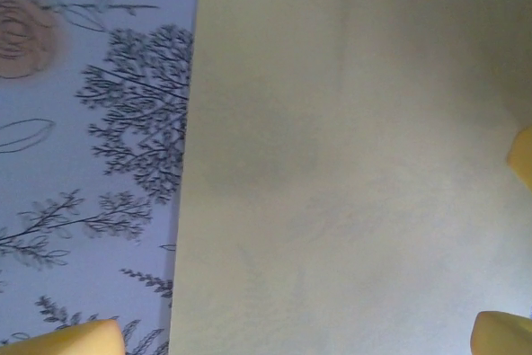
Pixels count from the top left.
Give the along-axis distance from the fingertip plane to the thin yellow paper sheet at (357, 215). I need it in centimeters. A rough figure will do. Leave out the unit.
7
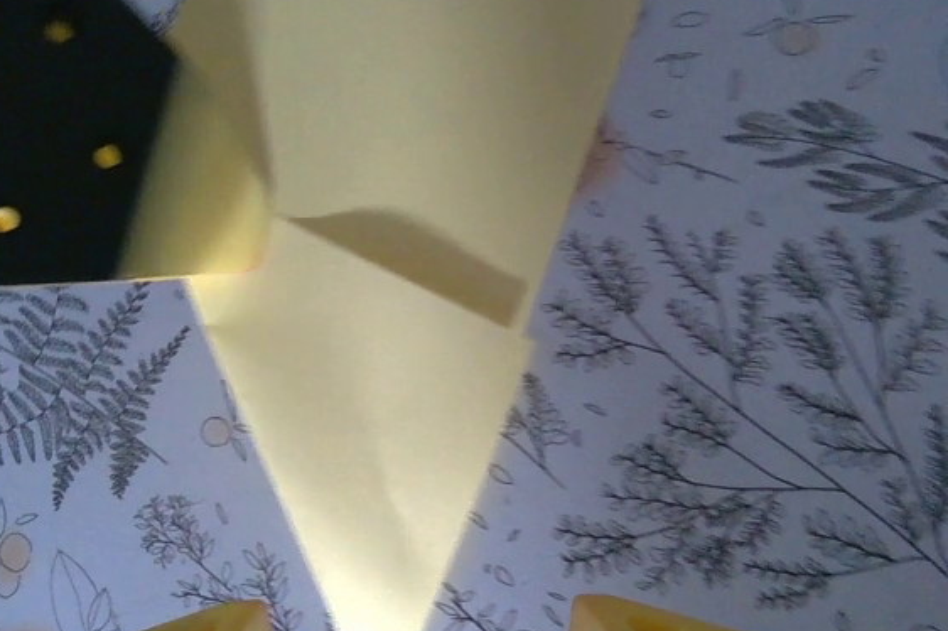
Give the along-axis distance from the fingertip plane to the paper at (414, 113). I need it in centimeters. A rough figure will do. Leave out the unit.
12
